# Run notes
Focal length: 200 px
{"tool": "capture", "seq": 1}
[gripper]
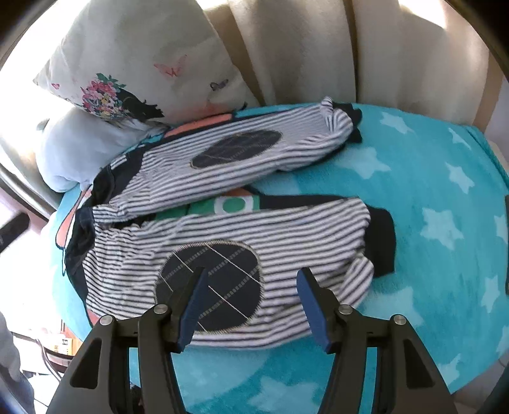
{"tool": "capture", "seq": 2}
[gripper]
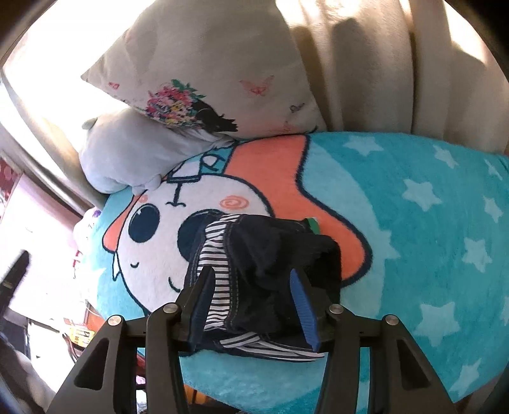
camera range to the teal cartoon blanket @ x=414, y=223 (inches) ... 6.8
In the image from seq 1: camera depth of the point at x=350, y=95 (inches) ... 9.5
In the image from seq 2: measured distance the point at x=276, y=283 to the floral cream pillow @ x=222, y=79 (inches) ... 9.2
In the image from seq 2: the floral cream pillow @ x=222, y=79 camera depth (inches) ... 7.7
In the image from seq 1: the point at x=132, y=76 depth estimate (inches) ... 6.5
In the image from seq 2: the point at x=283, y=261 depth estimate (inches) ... 5.7
